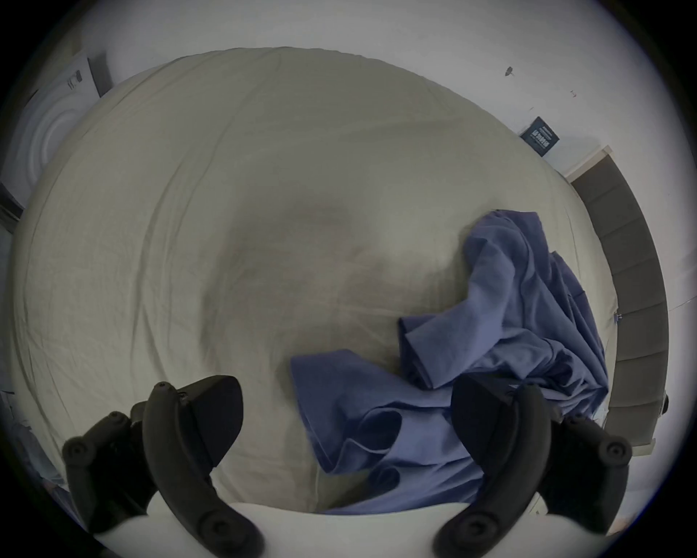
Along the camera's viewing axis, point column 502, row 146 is 29cm out.
